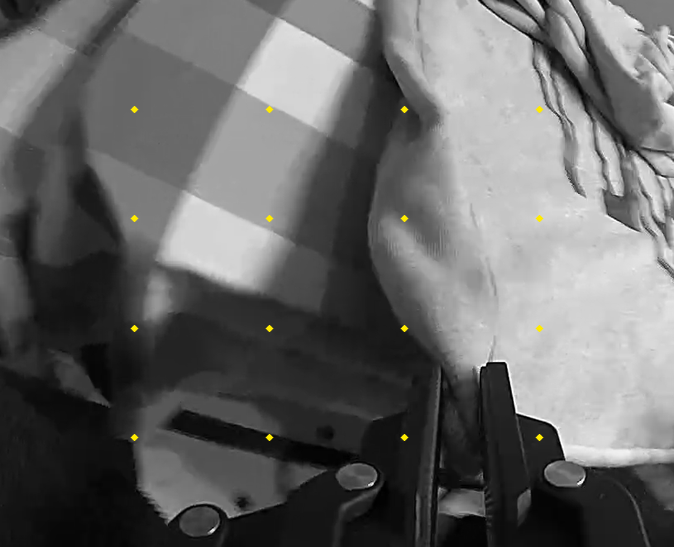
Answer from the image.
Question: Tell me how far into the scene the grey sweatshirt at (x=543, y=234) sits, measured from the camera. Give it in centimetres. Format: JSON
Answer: {"result_cm": 24}

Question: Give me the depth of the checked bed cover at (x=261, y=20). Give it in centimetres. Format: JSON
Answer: {"result_cm": 23}

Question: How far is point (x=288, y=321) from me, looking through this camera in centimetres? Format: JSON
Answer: {"result_cm": 19}

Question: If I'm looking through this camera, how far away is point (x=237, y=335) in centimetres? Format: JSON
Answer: {"result_cm": 20}

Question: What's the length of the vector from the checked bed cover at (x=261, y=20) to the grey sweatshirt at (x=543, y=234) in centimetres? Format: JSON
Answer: {"result_cm": 18}

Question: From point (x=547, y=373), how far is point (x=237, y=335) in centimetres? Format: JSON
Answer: {"result_cm": 13}

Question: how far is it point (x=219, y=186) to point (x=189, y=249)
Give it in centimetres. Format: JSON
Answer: {"result_cm": 3}

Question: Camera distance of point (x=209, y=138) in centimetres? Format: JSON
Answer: {"result_cm": 19}

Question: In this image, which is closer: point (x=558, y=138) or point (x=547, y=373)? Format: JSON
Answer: {"result": "point (x=547, y=373)"}

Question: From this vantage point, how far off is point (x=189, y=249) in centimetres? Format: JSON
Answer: {"result_cm": 17}

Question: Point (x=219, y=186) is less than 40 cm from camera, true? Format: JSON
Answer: {"result": true}

